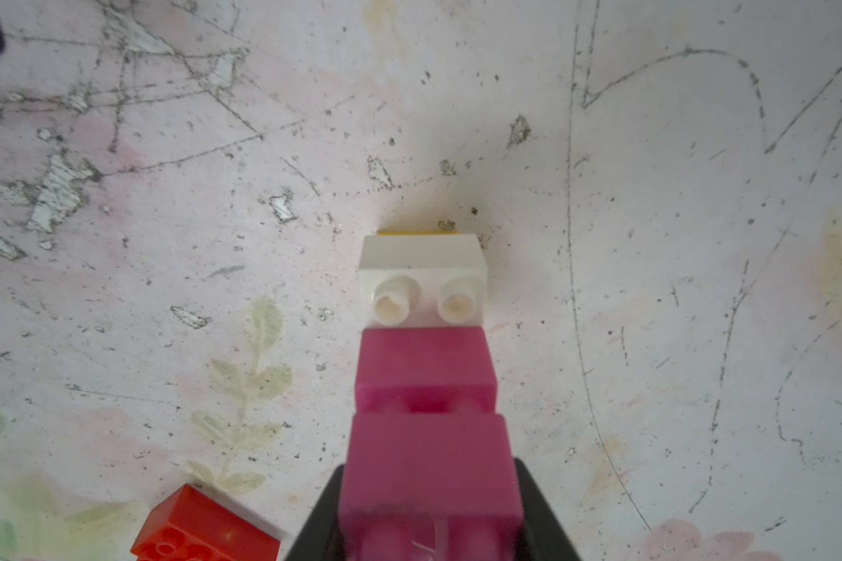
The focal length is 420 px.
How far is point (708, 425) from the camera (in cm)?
20.9
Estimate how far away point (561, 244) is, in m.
0.16
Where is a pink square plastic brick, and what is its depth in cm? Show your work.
Position in the image: (425, 370)
Edges: (357, 370), (493, 369)
Size in pixels = √((493 - 357)² + (370 - 369)²) = 136 px
Physical size ≈ 3.1 cm
Distance from the camera = focal length × physical size / size in pixels = 420 × 3.1 / 136 = 9.6 cm
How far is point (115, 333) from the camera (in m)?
0.17
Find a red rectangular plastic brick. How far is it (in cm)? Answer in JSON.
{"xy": [211, 553], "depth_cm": 20.6}
